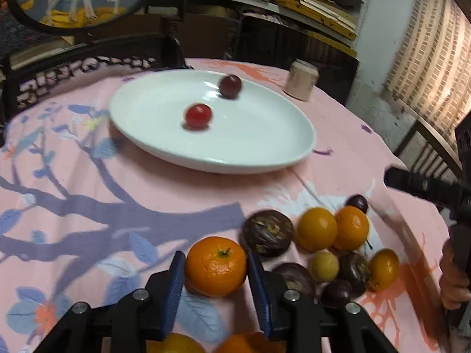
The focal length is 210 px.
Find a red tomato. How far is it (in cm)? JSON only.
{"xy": [199, 113], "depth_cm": 21.5}
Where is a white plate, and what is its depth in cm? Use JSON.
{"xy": [257, 132], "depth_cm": 25.8}
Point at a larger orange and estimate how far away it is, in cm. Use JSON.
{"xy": [216, 263], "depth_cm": 11.3}
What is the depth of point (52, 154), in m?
0.178
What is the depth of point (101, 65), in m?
0.291
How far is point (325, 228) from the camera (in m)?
0.146
